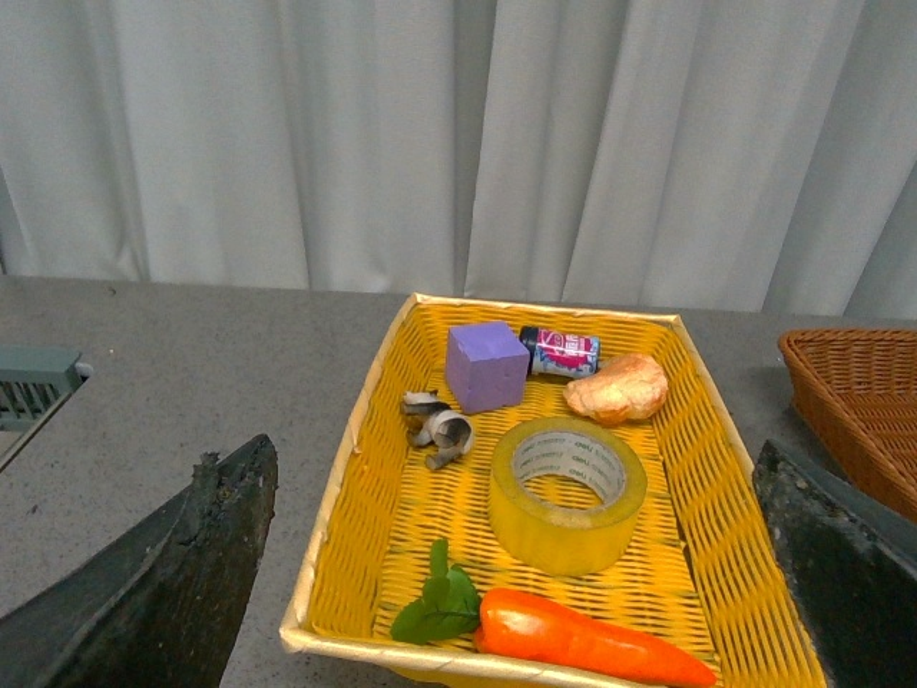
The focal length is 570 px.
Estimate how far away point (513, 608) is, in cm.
33.1
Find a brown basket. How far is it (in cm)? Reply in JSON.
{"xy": [854, 376], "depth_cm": 57.9}
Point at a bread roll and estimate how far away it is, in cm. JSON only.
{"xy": [628, 390], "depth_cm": 49.4}
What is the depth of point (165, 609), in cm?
6.8
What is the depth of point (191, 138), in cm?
63.3
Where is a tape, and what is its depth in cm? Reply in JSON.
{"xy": [562, 541], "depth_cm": 37.1}
